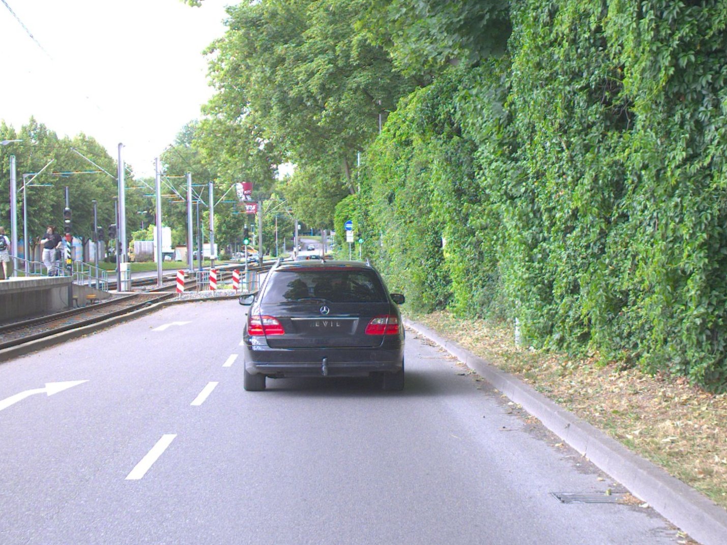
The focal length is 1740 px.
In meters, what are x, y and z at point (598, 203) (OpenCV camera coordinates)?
(2.39, -0.70, 17.77)

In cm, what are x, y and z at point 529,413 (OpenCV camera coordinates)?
(163, 136, 1705)

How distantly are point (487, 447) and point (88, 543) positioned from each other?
5.37 meters

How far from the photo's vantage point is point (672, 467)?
37.0ft

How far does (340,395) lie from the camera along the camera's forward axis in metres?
19.1

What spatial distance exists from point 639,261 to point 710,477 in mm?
6651

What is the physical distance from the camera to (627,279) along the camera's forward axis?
1776 cm

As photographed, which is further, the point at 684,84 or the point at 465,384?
the point at 465,384

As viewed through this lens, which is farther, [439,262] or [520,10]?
[439,262]

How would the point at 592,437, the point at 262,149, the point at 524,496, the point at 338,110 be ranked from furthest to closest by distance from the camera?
the point at 262,149 → the point at 338,110 → the point at 592,437 → the point at 524,496

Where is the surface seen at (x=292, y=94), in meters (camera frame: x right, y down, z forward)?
(-2.25, -5.62, 55.39)

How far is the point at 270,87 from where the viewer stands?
190ft

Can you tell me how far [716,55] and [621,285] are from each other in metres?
3.82

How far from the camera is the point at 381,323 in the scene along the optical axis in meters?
18.1

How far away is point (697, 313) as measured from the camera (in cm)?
1528

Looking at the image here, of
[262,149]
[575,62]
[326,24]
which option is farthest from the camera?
[262,149]

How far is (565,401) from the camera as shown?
16.4 meters

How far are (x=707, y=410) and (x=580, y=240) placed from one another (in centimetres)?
616

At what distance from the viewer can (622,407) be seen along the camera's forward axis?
15207 mm

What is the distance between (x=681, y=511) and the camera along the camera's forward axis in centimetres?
1005

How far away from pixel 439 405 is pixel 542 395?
1267mm

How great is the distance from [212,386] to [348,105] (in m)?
42.6
